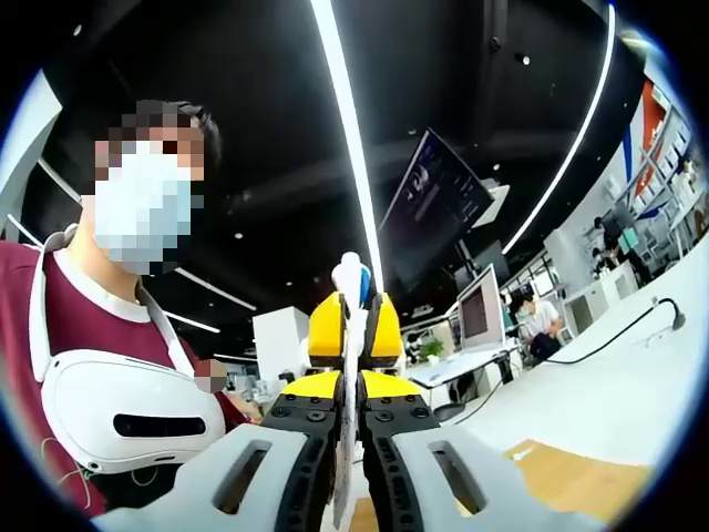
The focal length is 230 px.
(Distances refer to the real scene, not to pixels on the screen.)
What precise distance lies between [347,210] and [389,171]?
2.555 feet

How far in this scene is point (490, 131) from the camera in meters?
2.30

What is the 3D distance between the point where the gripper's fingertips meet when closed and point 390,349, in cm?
1.5

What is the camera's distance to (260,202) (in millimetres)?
2729

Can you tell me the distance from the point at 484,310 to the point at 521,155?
349.2 cm

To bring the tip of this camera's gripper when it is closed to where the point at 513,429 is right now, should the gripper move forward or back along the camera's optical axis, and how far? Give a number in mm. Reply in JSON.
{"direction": "forward", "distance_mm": 115}

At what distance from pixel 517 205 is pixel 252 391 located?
5.60m

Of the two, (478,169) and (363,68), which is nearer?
(363,68)

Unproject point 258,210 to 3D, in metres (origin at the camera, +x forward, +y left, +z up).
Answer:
(2.815, 1.197, 0.743)

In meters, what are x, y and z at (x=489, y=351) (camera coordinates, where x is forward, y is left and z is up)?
(0.562, -0.403, -0.247)

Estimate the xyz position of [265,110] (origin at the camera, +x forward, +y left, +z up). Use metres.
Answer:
(1.745, 0.809, 1.487)

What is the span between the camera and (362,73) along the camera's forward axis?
166.0 centimetres

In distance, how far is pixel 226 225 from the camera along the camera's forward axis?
289.0 centimetres

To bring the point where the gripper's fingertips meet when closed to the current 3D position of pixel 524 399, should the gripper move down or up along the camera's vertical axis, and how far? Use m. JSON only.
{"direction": "down", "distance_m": 0.232}

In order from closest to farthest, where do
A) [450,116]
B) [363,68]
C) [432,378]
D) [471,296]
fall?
[432,378] → [471,296] → [363,68] → [450,116]

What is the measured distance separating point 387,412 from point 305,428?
0.097ft

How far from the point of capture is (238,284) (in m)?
4.06

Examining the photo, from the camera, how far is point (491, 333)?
59.6 centimetres

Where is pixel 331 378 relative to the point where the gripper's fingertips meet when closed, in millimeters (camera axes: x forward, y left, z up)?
(-29, 20, 4)

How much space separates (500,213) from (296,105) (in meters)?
3.96

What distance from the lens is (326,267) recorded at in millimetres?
4169

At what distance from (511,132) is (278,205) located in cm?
338.6

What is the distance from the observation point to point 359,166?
203.4 cm

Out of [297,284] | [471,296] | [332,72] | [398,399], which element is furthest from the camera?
[297,284]

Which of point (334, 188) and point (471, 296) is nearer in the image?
point (471, 296)

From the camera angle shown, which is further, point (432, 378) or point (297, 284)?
point (297, 284)

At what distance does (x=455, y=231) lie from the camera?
71.0 centimetres
